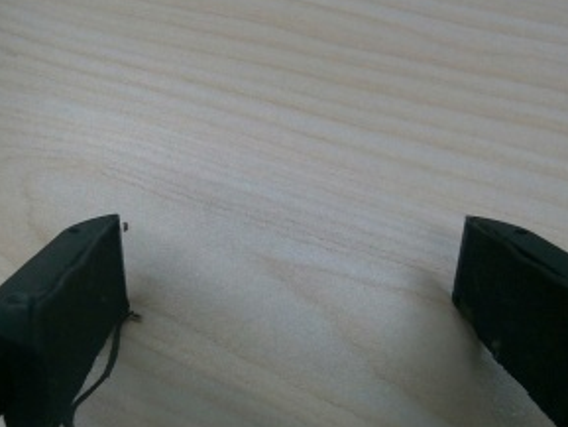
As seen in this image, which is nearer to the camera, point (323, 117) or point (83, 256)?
point (83, 256)

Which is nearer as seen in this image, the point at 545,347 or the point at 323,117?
the point at 545,347

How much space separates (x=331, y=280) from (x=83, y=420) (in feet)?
0.211

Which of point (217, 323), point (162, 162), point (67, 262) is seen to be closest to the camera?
point (67, 262)

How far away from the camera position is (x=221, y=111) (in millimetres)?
132

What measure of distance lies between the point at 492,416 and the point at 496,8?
0.141 metres

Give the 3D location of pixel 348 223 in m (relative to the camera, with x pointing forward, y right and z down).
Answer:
(0.116, 0.017, 0.003)

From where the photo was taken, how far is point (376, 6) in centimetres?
16.0

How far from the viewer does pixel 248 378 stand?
0.313ft

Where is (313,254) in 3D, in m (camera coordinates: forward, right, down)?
(0.111, 0.007, 0.011)

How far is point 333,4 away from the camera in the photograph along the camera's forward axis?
15.9 centimetres

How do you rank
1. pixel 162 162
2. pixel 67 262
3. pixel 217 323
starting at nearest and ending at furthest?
pixel 67 262, pixel 217 323, pixel 162 162

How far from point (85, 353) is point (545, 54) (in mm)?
167

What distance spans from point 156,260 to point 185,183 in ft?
0.078

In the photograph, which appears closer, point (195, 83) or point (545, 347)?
point (545, 347)

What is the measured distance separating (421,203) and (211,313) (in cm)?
6.4

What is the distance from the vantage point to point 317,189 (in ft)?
0.395

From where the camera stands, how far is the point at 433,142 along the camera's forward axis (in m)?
0.131

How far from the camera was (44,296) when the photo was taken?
0.189 feet

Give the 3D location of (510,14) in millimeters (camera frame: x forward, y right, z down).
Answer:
(161, 82, -73)

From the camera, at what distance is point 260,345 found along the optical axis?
3.90 inches

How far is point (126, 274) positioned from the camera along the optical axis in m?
0.105
